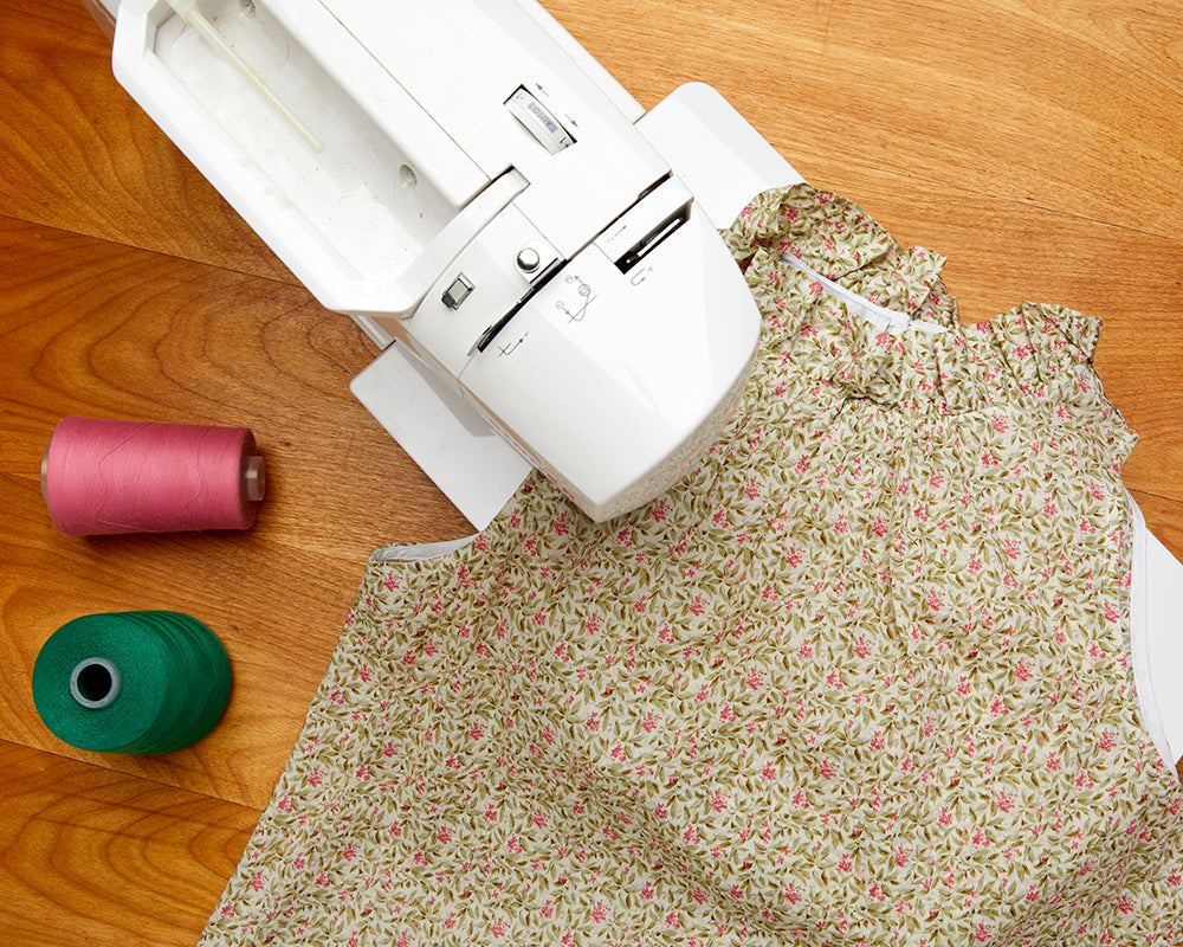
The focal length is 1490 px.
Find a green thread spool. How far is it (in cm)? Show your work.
Location: (133, 681)
Endpoints: (33, 685), (230, 678)
Size in the image = √((230 − 33)² + (685 − 678)²) = 197 px
Actual size ≈ 9.2 cm
Depth = focal length × actual size ÷ size in the image = 1490 × 9.2 ÷ 197 = 69.6 cm
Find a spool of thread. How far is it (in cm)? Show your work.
Location: (150, 477)
Endpoints: (41, 475), (264, 477)
Size in the image = √((264 − 41)² + (477 − 475)²) = 223 px
Actual size ≈ 11.0 cm
Depth = focal length × actual size ÷ size in the image = 1490 × 11.0 ÷ 223 = 73.5 cm
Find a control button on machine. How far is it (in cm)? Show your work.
Location: (538, 121)
Endpoints: (514, 91), (564, 147)
Size in the image = √((564 − 514)² + (147 − 91)²) = 75 px
Actual size ≈ 2.9 cm
Depth = focal length × actual size ÷ size in the image = 1490 × 2.9 ÷ 75 = 57.6 cm
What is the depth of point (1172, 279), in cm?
78.6
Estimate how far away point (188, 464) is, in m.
0.73
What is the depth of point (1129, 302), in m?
0.78
